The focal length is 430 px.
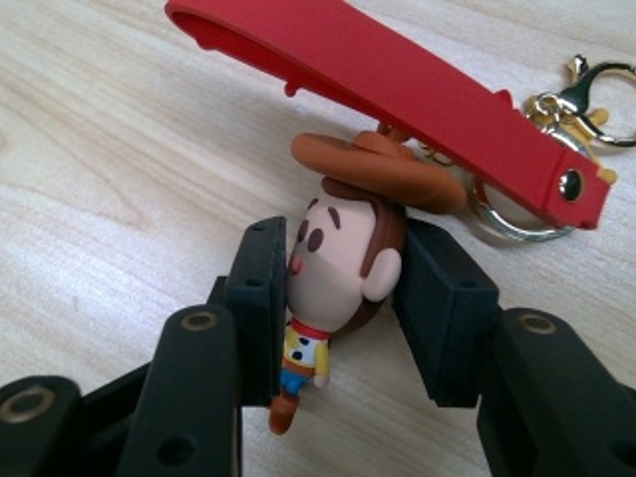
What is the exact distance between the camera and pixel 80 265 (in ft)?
0.392

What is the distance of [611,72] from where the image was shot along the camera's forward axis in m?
0.115

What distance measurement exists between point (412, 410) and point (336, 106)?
8.4 cm

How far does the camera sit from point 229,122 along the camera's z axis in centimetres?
12.0

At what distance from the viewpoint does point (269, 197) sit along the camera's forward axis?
4.65 inches

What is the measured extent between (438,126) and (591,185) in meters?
0.040

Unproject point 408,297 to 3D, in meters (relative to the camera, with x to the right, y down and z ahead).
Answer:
(0.018, 0.012, 0.088)

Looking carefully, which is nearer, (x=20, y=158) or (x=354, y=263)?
(x=354, y=263)

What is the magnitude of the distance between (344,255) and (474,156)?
3.0 centimetres

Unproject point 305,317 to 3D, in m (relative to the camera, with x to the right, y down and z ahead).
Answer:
(-0.003, 0.016, 0.089)

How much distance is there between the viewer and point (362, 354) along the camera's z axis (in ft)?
0.375

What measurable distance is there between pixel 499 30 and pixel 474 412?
0.101m

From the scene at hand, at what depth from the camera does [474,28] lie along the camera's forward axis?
11.8cm

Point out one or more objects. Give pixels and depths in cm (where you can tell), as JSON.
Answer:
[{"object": "gold clasp ring", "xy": [617, 94]}, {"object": "tabletop", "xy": [36, 150], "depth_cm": 12.3}, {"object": "red strap", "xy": [384, 94]}]

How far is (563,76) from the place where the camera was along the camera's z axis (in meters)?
0.116

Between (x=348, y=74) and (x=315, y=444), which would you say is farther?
(x=315, y=444)

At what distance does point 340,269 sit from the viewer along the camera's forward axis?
85 mm
